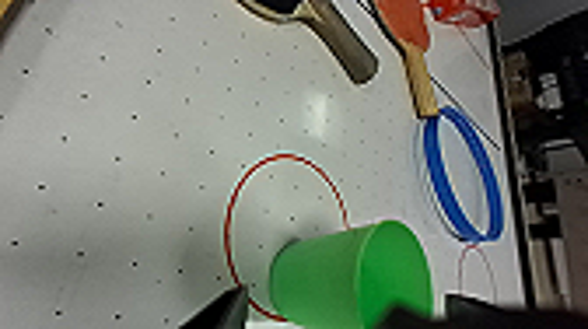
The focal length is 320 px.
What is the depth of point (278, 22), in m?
0.280
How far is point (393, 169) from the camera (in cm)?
35.7
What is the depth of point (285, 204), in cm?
24.4
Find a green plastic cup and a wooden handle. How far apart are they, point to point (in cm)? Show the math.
Green plastic cup: pixel (351, 274), depth ~ 15.8 cm
Wooden handle: pixel (418, 75), depth ~ 41.6 cm
Offset in the image plane ~ 21.8 cm
Depth offset = 41.6 - 15.8 = 25.8 cm
Straight-line distance = sqrt(offset in the image plane**2 + depth offset**2) = sqrt(21.8**2 + 25.8**2) = 33.8 cm
